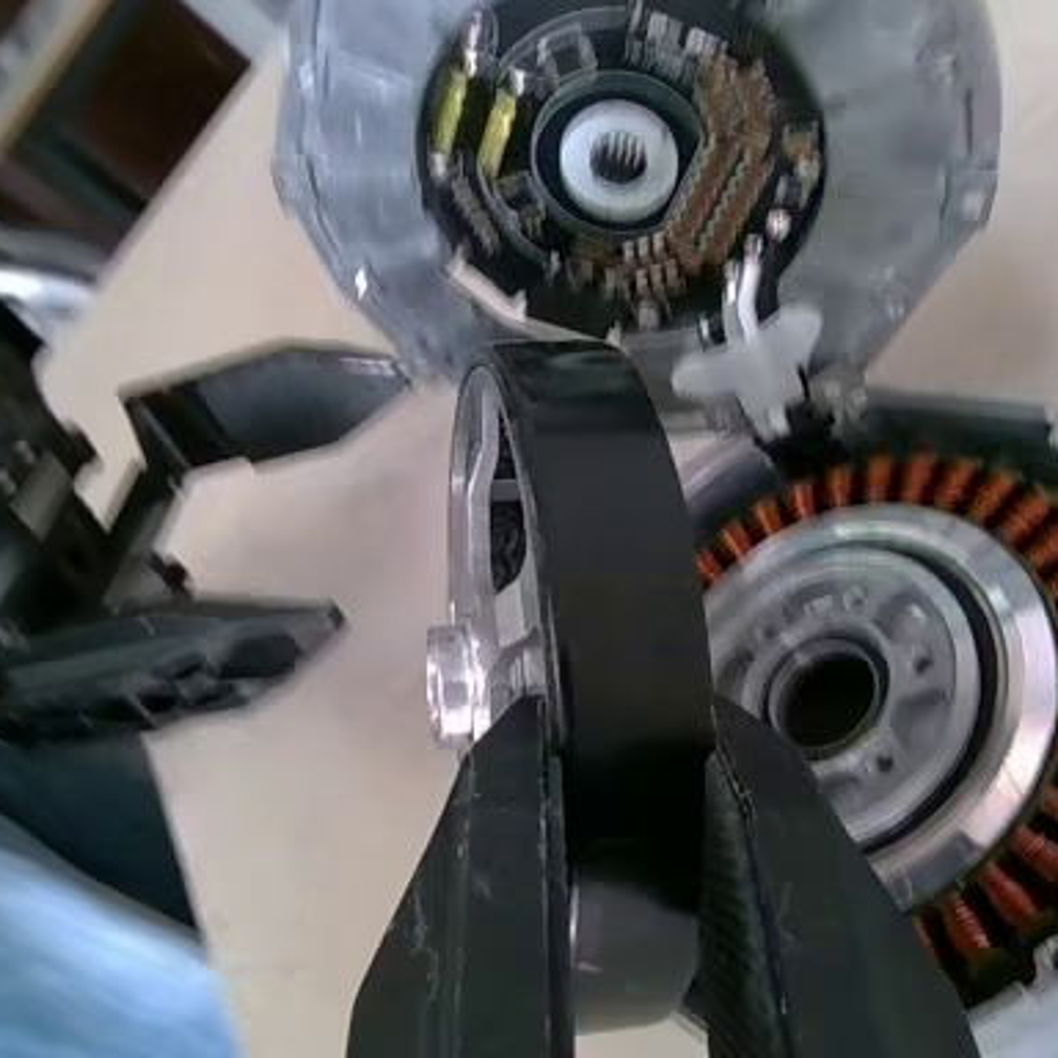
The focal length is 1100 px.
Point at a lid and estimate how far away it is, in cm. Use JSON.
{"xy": [695, 139], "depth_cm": 13.1}
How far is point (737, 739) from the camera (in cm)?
8.3
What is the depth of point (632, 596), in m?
0.086
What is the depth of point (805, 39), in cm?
11.9
